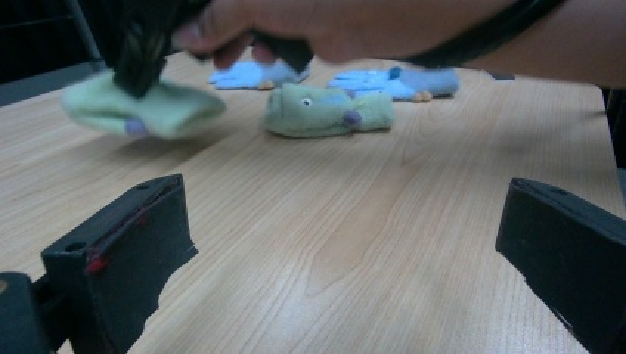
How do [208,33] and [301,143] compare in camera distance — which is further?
[301,143]

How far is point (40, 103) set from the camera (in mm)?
394

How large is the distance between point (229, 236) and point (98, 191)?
11.9 centimetres

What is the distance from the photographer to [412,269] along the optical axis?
0.16m

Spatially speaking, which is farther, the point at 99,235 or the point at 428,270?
the point at 428,270

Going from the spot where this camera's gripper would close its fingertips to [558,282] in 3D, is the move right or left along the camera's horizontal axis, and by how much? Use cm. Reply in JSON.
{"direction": "right", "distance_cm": 4.7}

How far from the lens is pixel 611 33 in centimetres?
17.3

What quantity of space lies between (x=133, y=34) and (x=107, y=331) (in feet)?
0.60

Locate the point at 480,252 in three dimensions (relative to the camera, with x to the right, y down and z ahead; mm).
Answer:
(86, 39, 164)

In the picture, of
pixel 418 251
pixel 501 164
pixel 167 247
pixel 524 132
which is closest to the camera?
pixel 167 247

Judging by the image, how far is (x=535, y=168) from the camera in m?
0.22

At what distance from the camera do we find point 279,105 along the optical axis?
0.28 meters

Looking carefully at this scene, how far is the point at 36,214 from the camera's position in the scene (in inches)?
8.34

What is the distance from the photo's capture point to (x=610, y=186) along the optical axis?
202mm

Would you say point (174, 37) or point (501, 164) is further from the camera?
point (501, 164)

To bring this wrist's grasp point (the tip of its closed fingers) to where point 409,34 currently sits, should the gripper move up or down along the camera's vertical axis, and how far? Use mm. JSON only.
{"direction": "up", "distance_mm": 89}

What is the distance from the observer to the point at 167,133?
0.755ft

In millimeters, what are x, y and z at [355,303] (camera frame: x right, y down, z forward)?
(19, 57, 145)

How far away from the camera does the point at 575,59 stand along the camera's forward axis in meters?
0.18

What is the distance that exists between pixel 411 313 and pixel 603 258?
90mm

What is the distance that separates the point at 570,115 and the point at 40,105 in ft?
1.89

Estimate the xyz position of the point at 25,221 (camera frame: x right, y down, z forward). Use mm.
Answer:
(-186, 29, 206)

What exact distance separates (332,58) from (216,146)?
0.13 metres

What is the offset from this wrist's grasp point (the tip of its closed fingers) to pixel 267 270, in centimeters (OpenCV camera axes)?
(-3.3, 4.0, 4.9)

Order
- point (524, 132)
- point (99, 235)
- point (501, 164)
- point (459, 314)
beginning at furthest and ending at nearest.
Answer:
point (524, 132), point (501, 164), point (459, 314), point (99, 235)

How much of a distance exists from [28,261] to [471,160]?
28.8 cm

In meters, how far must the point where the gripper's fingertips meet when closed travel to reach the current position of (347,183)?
0.11
